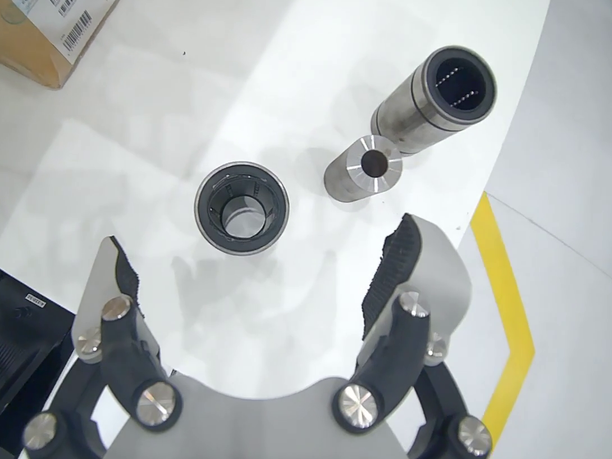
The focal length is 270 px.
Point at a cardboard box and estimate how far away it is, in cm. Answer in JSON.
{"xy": [3, 1], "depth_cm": 13.7}
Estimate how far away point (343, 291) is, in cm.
21.3
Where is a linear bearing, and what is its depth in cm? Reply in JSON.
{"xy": [432, 97], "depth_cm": 15.3}
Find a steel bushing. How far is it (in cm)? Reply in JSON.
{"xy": [362, 167], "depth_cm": 17.3}
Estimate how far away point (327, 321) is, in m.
0.210
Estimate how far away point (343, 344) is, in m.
0.210
